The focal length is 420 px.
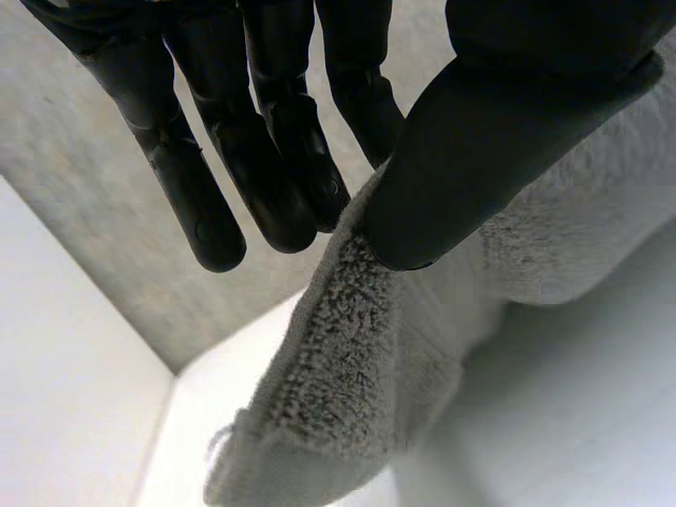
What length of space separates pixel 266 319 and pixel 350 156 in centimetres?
32.1

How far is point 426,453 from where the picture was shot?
0.311 m

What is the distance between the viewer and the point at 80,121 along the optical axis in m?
0.629

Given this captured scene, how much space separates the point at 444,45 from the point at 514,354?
1.896 ft

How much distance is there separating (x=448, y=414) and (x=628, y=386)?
12.7cm

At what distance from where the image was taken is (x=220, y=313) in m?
0.747

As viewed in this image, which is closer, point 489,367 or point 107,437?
point 489,367

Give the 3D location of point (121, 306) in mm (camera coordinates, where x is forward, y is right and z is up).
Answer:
(707, -372, -86)

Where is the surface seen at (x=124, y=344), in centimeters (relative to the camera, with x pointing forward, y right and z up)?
(65.6, -34.2, -14.0)

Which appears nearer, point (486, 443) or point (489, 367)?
point (486, 443)

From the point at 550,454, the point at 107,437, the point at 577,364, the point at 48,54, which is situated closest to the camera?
the point at 550,454

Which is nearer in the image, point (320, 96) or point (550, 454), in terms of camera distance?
point (550, 454)

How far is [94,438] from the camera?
48.3 centimetres

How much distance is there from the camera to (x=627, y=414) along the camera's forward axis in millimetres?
254

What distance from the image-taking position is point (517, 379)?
32.3cm

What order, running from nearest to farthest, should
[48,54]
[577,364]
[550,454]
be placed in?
[550,454] → [577,364] → [48,54]

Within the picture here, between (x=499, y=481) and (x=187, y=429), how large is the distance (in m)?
0.427

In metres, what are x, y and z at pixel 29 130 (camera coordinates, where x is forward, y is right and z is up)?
(0.617, -0.465, 0.190)

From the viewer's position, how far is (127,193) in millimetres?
668

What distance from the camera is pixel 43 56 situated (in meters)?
0.598

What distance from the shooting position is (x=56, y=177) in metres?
0.640

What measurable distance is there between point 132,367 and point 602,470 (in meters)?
0.625
